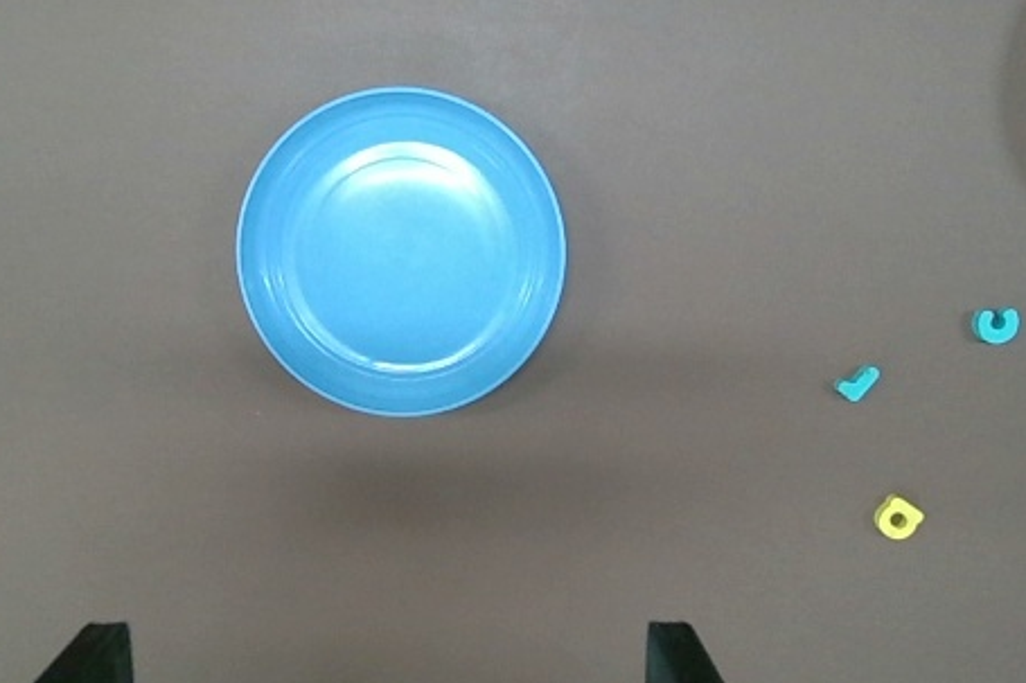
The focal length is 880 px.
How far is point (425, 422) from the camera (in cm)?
56.0
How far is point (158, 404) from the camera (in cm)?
56.2
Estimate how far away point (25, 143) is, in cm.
54.1
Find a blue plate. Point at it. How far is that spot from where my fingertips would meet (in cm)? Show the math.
Where the fingertips would meet: pixel (391, 642), depth ≈ 16.4 cm
Blue plate: pixel (402, 228), depth ≈ 53.5 cm
Ahead = object depth - fingertip depth = 53.5 - 16.4 = 37.1 cm
Right of the fingertips ≈ -1.7 cm
Down from the fingertips ≈ -11.3 cm
Distance = √(ahead² + right² + down²) = √(37.1² + (-1.7)² + (-11.3)²) = 38.8 cm
